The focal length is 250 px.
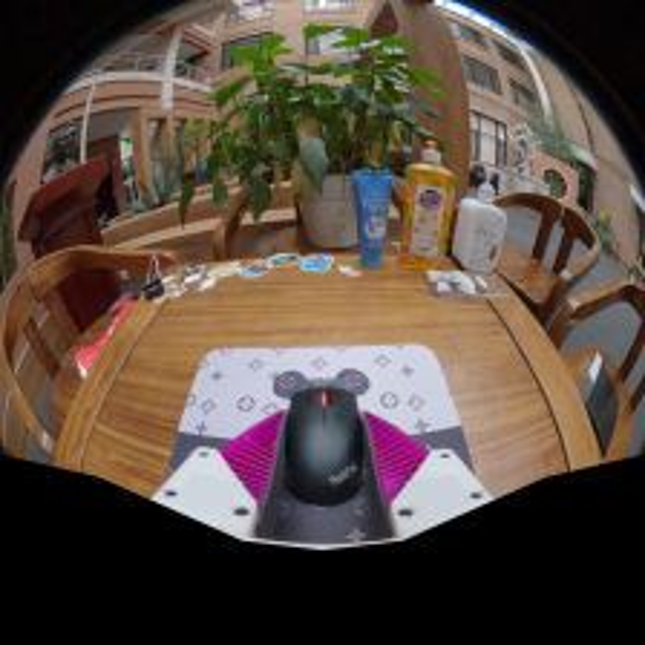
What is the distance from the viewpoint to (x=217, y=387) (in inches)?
9.21

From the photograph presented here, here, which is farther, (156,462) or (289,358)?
(289,358)

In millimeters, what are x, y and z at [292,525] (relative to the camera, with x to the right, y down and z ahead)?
(-22, 145, 133)

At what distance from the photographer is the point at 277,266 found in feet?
1.43

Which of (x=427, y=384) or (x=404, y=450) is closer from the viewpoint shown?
(x=404, y=450)

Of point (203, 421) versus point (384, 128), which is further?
point (384, 128)

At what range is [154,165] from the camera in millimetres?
3667

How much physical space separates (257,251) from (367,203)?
71.6 centimetres

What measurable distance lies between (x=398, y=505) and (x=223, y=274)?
436 millimetres

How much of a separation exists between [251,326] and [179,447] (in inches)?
6.82

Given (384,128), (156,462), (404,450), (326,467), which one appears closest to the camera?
(404,450)

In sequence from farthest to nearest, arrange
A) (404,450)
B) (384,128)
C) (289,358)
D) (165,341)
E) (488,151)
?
1. (488,151)
2. (384,128)
3. (165,341)
4. (289,358)
5. (404,450)

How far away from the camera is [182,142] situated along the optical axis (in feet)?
12.72

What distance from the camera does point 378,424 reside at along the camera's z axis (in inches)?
5.49

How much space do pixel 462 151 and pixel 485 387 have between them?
60.15 inches

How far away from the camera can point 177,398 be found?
222 mm

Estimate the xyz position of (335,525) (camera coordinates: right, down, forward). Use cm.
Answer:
(0.9, 14.4, 13.3)

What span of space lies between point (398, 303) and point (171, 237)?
162.9 centimetres

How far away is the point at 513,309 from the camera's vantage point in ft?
1.03

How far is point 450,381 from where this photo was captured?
0.23 metres

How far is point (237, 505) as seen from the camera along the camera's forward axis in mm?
66

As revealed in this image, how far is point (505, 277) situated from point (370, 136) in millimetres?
680

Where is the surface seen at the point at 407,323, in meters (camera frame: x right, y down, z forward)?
(0.105, 0.003, 0.302)
